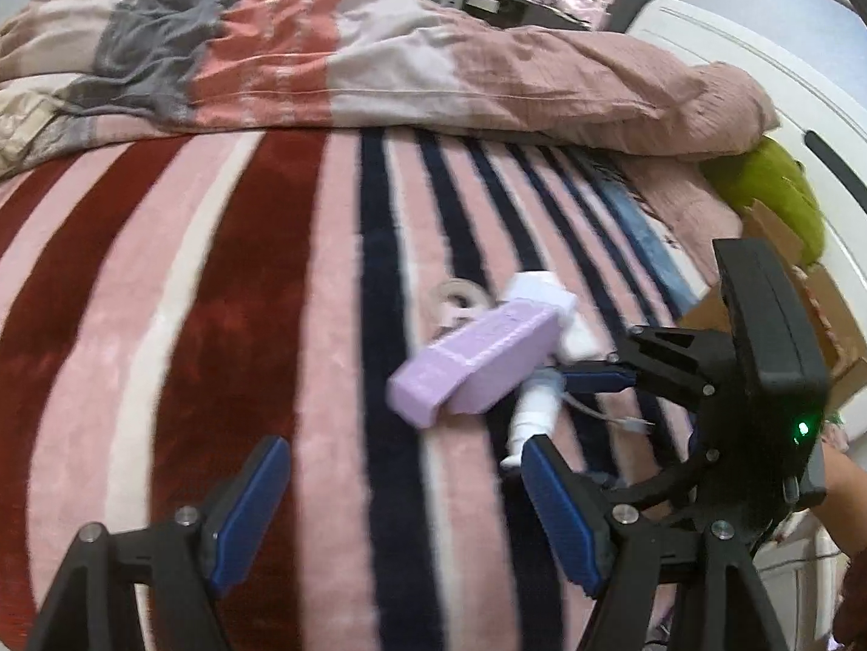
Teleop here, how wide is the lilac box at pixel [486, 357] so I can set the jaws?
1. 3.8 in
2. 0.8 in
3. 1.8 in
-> 3
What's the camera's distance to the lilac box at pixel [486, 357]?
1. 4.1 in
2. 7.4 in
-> 2
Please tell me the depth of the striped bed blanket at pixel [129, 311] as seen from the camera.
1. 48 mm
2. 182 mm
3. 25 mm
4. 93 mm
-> 2
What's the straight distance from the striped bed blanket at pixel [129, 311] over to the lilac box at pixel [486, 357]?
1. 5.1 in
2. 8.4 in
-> 2
